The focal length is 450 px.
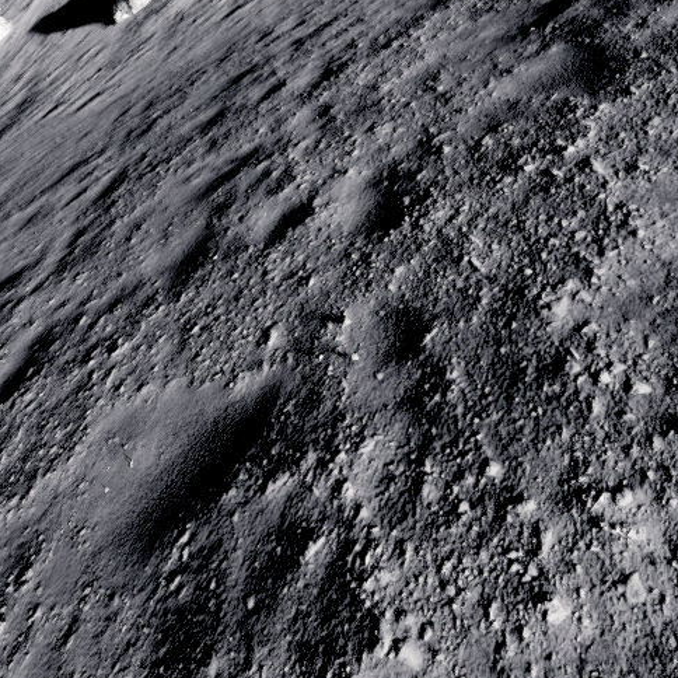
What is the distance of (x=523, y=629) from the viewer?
1.81 metres

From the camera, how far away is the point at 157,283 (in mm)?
4539

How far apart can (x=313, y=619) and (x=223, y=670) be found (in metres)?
0.47

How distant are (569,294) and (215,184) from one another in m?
4.53

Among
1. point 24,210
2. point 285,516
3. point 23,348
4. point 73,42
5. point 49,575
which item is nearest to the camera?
point 285,516

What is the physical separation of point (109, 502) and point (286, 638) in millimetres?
1564

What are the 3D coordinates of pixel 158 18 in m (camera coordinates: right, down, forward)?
(-7.54, -13.41, 17.10)

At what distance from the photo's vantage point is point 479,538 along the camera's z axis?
6.67 ft

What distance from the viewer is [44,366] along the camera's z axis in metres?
4.44

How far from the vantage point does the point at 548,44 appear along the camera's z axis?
4406 millimetres

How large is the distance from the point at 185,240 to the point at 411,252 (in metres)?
2.82

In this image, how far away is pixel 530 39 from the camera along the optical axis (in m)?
4.62

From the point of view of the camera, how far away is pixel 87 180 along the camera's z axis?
8.20 metres

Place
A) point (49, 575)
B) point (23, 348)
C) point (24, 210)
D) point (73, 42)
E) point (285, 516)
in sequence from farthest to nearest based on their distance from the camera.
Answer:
point (73, 42) > point (24, 210) > point (23, 348) > point (49, 575) > point (285, 516)

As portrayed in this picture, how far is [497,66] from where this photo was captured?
4.54 meters

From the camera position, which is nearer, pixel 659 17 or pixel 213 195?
pixel 659 17

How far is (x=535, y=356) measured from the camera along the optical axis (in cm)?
241

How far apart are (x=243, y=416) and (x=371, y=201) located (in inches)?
86.3

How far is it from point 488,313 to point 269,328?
158 cm

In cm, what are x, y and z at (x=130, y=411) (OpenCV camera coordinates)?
(-162, 55, 346)

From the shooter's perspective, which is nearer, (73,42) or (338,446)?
(338,446)

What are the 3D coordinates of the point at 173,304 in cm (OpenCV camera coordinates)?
(-159, -34, 416)

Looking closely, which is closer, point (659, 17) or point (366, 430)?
point (366, 430)
